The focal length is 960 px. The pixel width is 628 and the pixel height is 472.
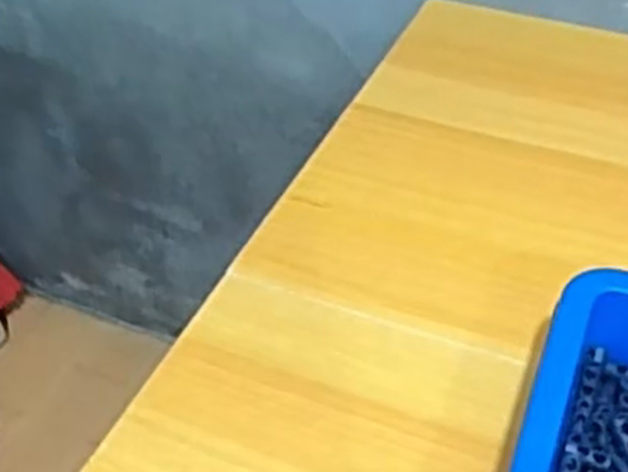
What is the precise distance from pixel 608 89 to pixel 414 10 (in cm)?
16.5

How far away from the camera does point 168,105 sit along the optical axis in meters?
0.88

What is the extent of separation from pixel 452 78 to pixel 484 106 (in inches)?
1.50

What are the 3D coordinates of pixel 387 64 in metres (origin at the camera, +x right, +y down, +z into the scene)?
(0.048, -0.109, 0.639)

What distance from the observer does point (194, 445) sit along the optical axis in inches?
16.54

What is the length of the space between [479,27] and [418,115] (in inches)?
4.07

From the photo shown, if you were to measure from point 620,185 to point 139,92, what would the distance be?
491 millimetres

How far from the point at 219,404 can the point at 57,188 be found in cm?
64.2

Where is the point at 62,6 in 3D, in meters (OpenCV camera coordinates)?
(-0.213, -0.192, 0.850)

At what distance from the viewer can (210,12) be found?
0.78 metres

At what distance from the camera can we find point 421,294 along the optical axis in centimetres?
48.8

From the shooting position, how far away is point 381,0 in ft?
2.33

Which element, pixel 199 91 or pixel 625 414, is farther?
pixel 199 91

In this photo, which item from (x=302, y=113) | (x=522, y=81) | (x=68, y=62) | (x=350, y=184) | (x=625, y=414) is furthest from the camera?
(x=68, y=62)

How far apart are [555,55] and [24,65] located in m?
0.52

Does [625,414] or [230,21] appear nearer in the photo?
[625,414]

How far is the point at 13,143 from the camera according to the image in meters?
1.01

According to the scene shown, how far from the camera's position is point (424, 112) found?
59.0 centimetres

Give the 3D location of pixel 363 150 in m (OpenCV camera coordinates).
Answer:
(0.029, -0.048, 0.570)

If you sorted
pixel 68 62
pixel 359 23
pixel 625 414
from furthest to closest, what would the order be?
pixel 68 62, pixel 359 23, pixel 625 414

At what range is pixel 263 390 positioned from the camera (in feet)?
1.43

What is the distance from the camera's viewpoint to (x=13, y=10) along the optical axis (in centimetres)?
87.9
